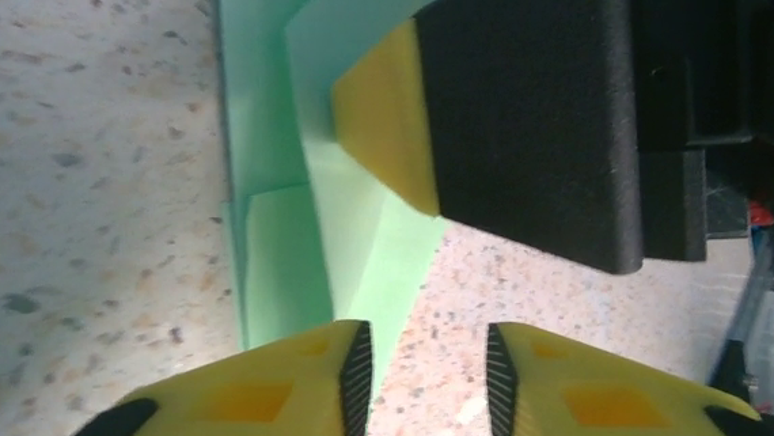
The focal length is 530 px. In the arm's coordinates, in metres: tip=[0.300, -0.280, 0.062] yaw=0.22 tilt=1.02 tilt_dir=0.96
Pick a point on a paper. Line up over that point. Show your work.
Paper: pixel (273, 30)
Spot straight below the gripper: (262, 311)
Gap right in the picture ≈ -0.002 m
Gap up in the picture ≈ 0.070 m
Picture right, in the arm's axes = (cos(yaw), sin(yaw)) = (cos(0.22), sin(0.22)) = (0.976, 0.218)
Picture up, in the arm's axes = (-sin(yaw), cos(yaw)) = (-0.218, 0.976)
Move = gap right * picture right + gap up * picture up = -0.002 * (0.976, 0.218) + 0.070 * (-0.218, 0.976) = (-0.017, 0.068) m
New position = tip + move = (0.300, -0.280) + (-0.017, 0.068) = (0.283, -0.212) m
Length of the move = sqrt((-0.017)^2 + 0.068^2) = 0.070 m
Lined up before the move (within 0.02 m)? 0.070 >= 0.02, so no
